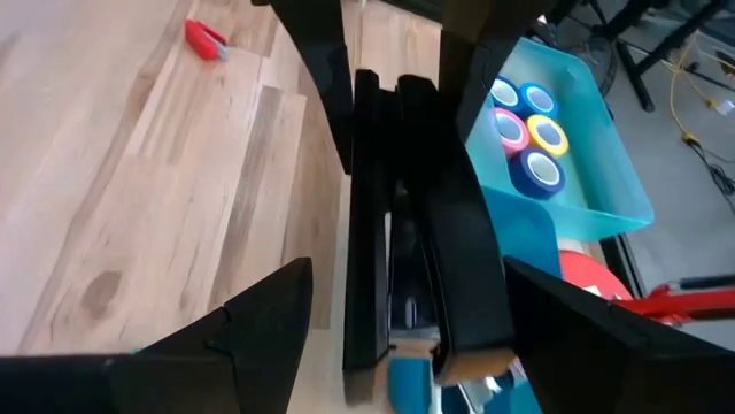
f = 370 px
Would you say the blue bin at (595, 165) is left or right of the gripper? Tell me briefly.
It's right for the blue bin at (595, 165).

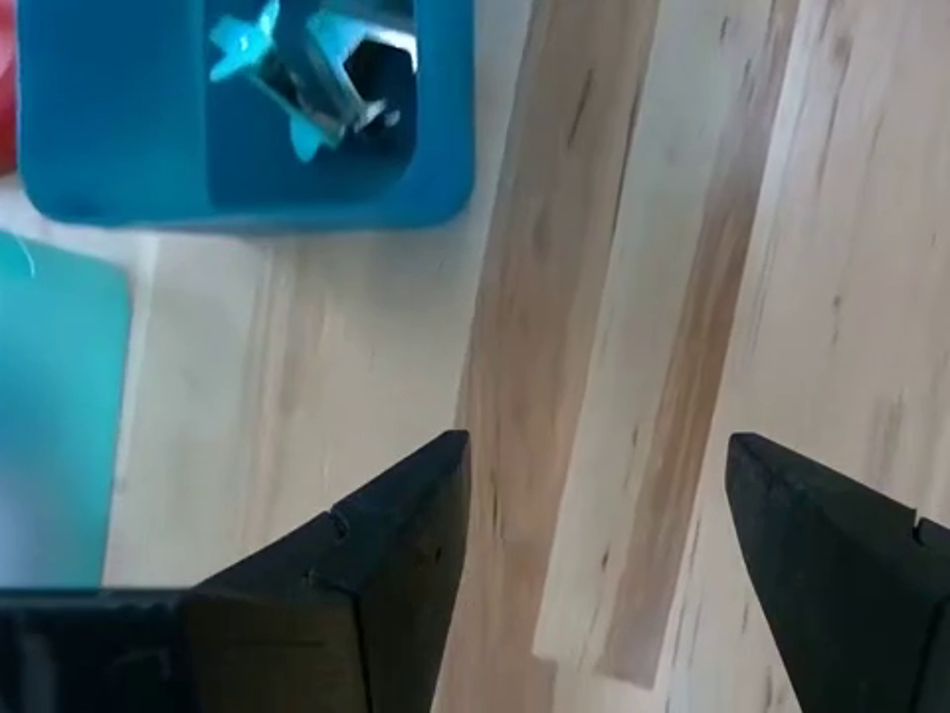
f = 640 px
Would you say the translucent teal bin at (4, 290) is left or right of the gripper? Tell me briefly.
It's left for the translucent teal bin at (4, 290).

